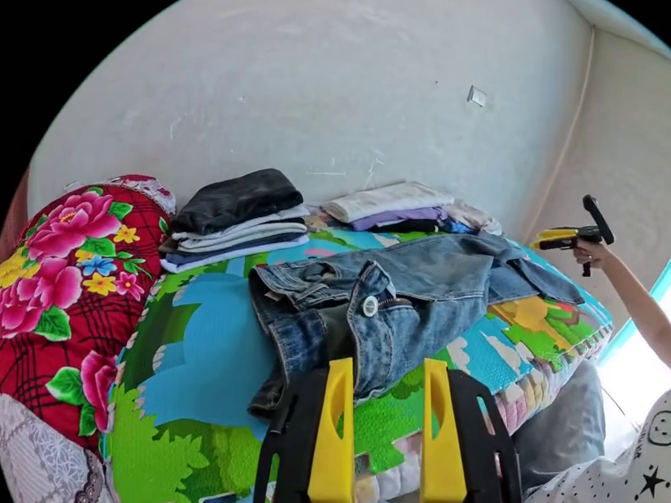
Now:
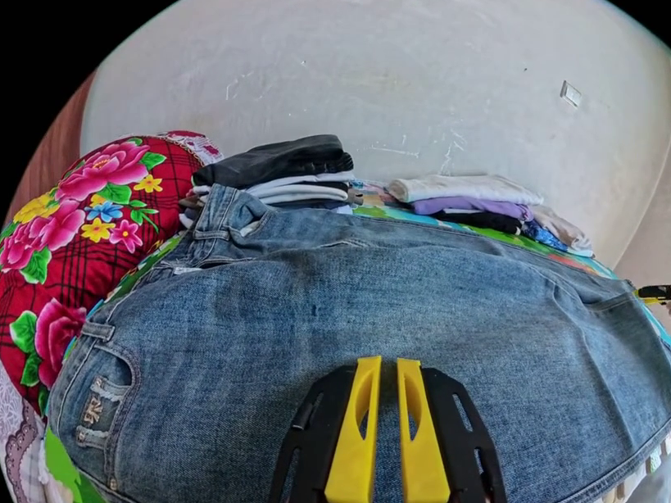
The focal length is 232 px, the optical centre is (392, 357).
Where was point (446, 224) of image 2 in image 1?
[383, 236]
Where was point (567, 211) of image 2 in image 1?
[477, 198]
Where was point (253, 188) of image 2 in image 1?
[228, 230]
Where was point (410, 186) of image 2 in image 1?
[347, 208]
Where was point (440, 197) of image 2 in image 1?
[372, 215]
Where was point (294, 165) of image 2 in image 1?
[260, 207]
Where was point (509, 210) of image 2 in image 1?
[427, 215]
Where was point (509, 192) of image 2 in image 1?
[425, 198]
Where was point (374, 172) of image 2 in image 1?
[309, 194]
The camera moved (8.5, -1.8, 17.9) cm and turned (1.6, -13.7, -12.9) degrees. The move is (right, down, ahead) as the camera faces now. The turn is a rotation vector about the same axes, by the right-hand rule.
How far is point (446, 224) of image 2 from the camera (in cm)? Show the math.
In image 1: (383, 236)
Lens distortion: too large to triangulate
Depth ~ 60.1 cm
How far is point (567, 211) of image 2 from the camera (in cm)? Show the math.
In image 1: (477, 198)
Lens distortion: too large to triangulate
Depth ~ 92.9 cm
